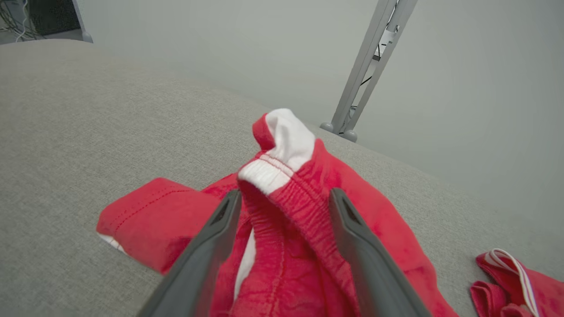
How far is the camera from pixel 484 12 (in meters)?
0.39

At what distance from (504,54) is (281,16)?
1.588ft

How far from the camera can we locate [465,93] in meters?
0.48

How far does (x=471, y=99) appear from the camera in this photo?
477 mm

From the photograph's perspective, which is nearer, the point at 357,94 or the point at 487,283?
the point at 487,283

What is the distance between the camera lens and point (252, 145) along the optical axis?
0.26 metres

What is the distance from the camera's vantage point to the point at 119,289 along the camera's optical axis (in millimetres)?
131

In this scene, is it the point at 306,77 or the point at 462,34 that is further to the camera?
the point at 306,77

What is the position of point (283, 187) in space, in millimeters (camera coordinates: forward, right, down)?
(98, 1, 13)

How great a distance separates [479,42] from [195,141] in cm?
56.9

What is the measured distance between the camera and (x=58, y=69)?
31.3 cm

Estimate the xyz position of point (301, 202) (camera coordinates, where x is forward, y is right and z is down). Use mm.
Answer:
(98, 9, 20)

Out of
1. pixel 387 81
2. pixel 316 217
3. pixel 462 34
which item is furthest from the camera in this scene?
pixel 387 81

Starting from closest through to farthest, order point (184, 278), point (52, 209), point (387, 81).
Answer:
1. point (184, 278)
2. point (52, 209)
3. point (387, 81)

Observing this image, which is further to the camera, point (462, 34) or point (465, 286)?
point (462, 34)

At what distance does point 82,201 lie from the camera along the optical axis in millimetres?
166

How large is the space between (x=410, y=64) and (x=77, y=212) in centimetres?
61.5

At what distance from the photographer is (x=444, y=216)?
254 millimetres

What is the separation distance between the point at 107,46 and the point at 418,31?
101.6cm

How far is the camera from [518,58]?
1.329 ft

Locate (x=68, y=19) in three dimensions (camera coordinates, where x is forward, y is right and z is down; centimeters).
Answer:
(114.2, -117.3, -77.3)

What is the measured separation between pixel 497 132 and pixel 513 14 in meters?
0.25

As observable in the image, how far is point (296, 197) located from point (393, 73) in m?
0.54
